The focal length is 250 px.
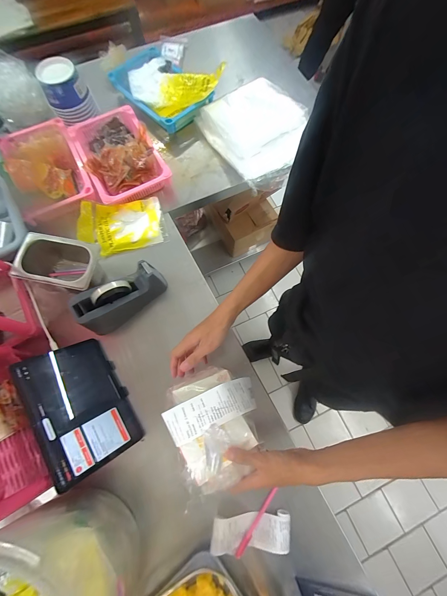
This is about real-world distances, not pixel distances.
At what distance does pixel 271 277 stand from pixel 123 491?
0.571m

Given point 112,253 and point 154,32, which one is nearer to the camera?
point 112,253

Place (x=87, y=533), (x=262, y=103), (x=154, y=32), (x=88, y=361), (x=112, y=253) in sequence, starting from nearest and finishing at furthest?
(x=87, y=533)
(x=88, y=361)
(x=112, y=253)
(x=262, y=103)
(x=154, y=32)

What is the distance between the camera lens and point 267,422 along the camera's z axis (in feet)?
2.179

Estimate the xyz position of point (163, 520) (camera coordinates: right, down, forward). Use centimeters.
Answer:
(-12.7, 47.5, 54.2)

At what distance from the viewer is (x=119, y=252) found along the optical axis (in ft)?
2.186

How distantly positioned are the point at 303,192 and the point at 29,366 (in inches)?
22.98

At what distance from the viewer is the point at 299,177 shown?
343 mm

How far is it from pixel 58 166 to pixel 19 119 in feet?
0.700

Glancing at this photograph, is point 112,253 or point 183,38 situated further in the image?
point 183,38

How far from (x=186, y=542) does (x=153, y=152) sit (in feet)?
3.052

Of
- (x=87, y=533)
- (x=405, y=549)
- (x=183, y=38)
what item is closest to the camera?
(x=87, y=533)

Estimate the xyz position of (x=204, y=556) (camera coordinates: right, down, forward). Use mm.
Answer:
(-35, 485, 476)

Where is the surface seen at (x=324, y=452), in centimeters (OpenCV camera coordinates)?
(15.7, 24.0, 39.5)

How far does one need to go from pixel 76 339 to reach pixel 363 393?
0.617 meters

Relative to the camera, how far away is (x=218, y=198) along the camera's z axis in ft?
2.452

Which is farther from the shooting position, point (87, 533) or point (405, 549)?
point (405, 549)

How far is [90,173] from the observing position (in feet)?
2.201

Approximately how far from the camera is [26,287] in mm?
565

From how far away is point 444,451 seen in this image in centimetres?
32.4

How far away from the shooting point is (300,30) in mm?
1855

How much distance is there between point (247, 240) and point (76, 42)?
5.462ft

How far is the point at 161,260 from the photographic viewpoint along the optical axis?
26.62 inches
